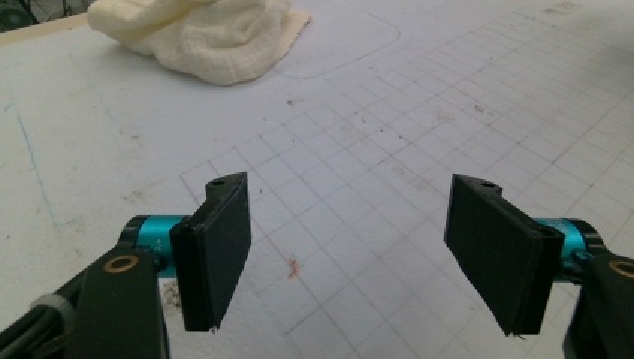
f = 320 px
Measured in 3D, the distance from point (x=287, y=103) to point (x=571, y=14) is thirty-six centimetres.
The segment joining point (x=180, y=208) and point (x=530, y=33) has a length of thirty-eight centimetres.
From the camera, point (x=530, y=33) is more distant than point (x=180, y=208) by sixteen centimetres.
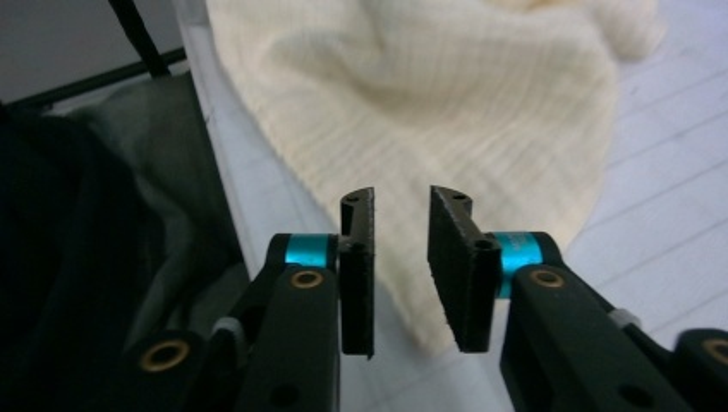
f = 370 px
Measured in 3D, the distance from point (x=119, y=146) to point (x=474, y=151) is twenty-eight centimetres.
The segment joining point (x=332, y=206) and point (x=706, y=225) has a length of fifteen centimetres.
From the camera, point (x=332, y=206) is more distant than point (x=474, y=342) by eight centimetres.
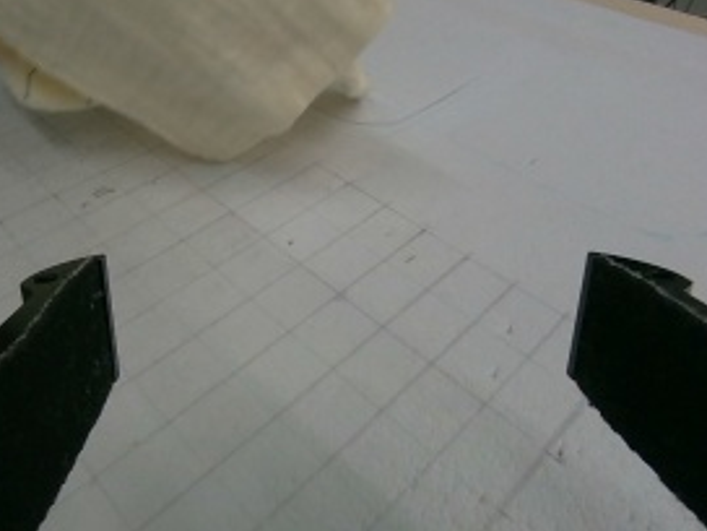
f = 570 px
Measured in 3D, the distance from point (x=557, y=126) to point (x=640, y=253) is nine centimetres.
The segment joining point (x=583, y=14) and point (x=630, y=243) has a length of twenty-two centimetres.
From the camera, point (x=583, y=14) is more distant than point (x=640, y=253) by sixteen centimetres.
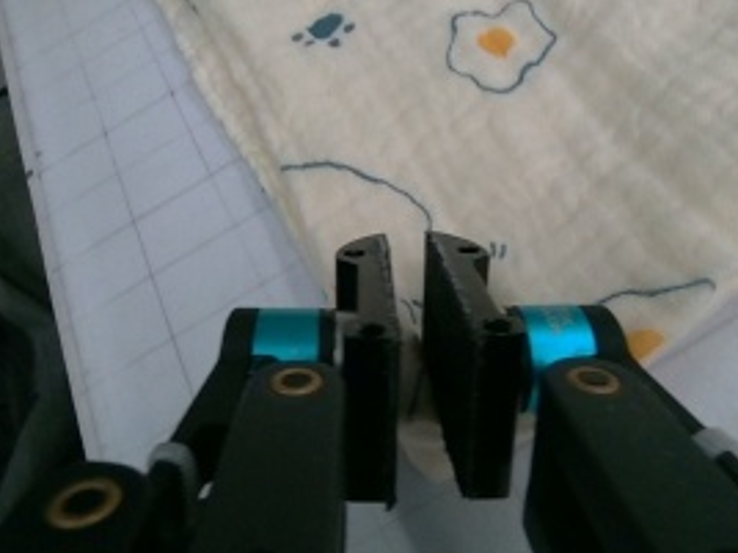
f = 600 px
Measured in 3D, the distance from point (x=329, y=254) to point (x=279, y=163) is three centimetres.
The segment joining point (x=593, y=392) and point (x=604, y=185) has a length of seven centimetres.
